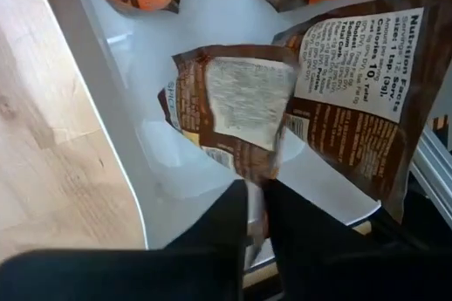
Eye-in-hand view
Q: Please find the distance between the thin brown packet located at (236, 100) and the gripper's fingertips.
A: 3.8 cm
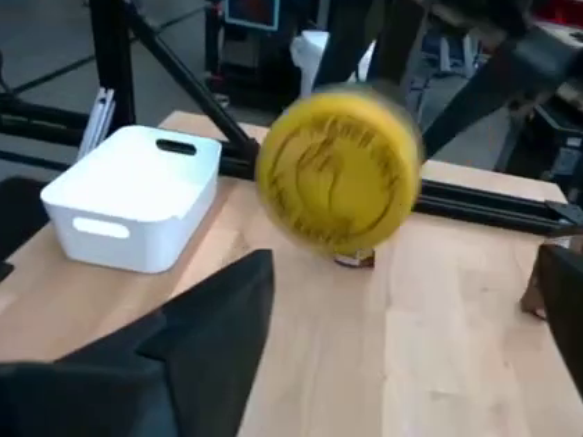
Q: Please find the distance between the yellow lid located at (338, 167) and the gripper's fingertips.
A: 3.9 cm
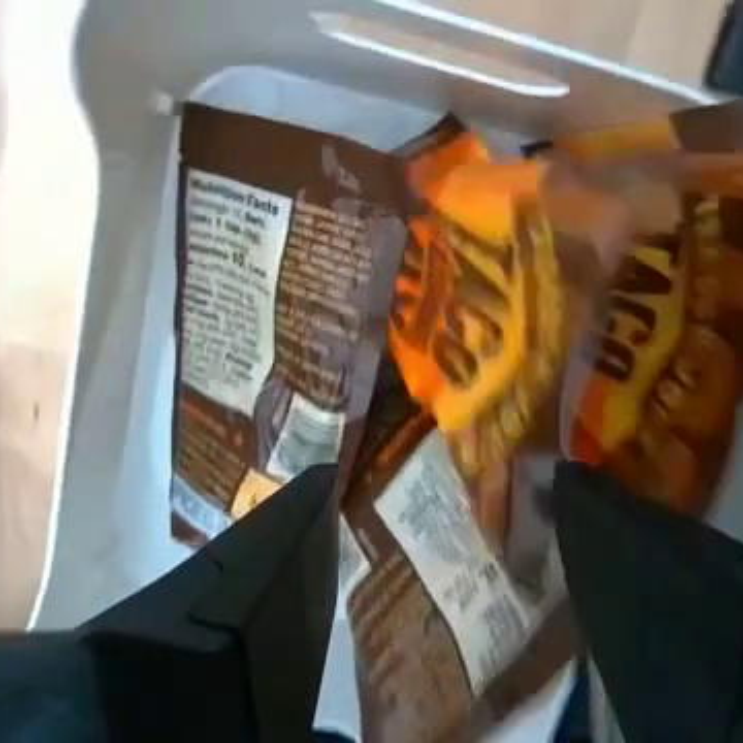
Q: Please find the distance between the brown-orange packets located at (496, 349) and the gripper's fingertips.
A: 3.4 cm
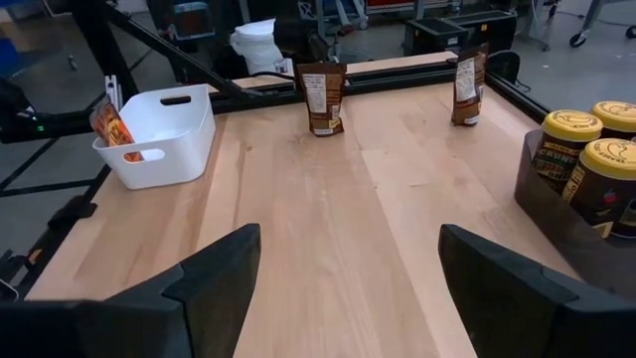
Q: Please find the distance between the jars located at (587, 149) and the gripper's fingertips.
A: 29.6 cm
